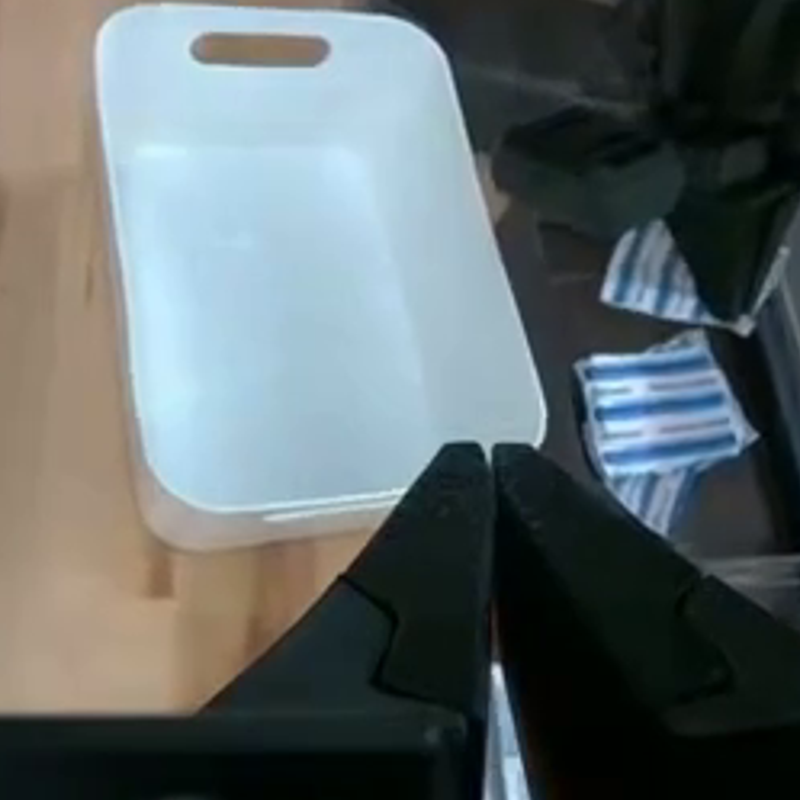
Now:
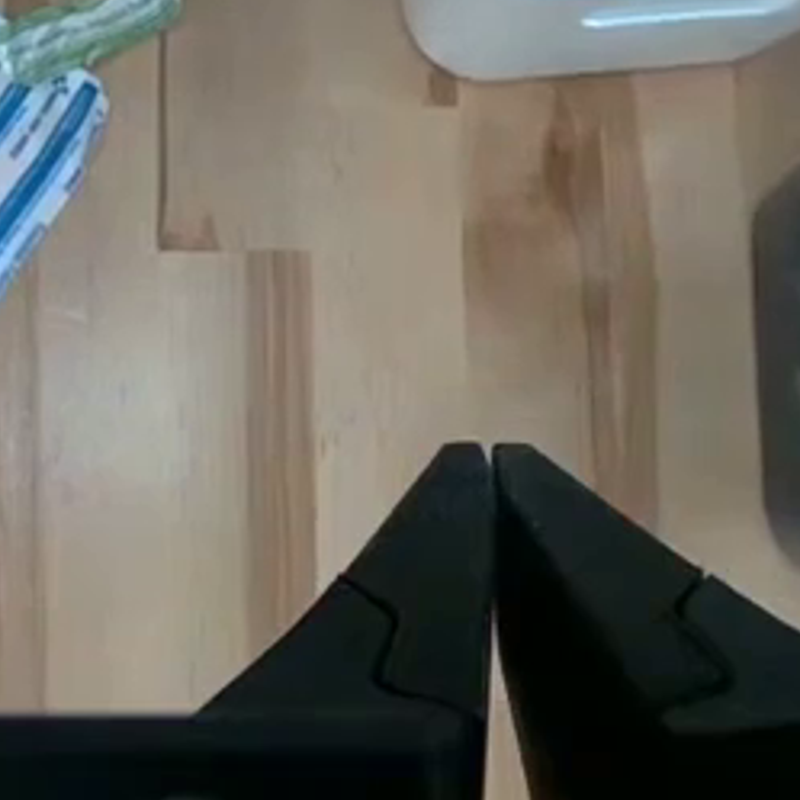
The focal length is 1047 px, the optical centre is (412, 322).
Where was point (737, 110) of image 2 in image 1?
hidden
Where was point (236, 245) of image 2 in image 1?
out of view
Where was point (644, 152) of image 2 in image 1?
hidden
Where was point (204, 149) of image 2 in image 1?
out of view
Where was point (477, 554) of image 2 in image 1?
on the gripper
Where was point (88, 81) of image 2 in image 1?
out of view
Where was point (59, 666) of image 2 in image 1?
out of view
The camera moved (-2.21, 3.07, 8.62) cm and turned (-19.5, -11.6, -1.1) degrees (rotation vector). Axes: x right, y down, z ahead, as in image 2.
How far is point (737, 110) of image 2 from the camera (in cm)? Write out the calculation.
In image 1: hidden, so can't triangulate
Depth ≈ 32.7 cm
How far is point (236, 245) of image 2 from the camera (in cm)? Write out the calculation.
In image 1: out of view, so can't triangulate
Depth ≈ 29.9 cm
